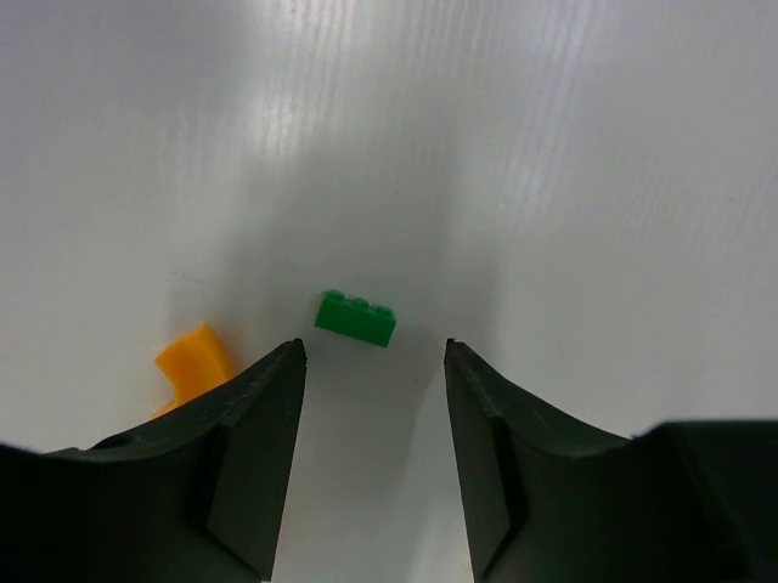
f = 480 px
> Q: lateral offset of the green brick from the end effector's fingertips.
left: 0.007 m
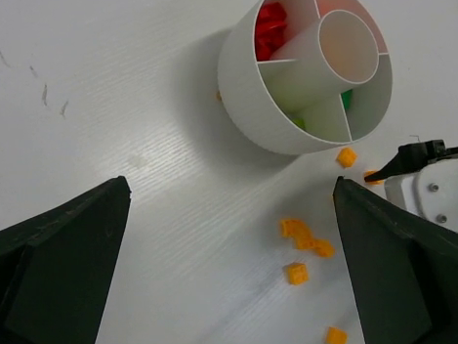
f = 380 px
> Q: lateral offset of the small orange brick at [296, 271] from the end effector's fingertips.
right: 0.055 m
